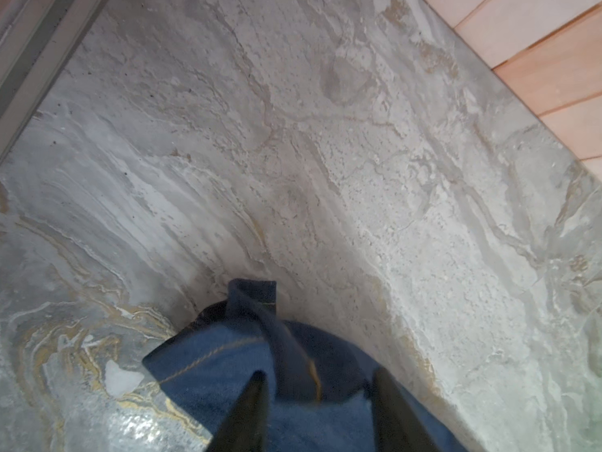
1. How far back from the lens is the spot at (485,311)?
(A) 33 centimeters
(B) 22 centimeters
(B)
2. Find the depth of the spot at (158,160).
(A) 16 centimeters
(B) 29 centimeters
(A)
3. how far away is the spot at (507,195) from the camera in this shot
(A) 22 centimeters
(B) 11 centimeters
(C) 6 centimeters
(A)
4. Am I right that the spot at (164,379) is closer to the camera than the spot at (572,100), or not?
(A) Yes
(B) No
(A)
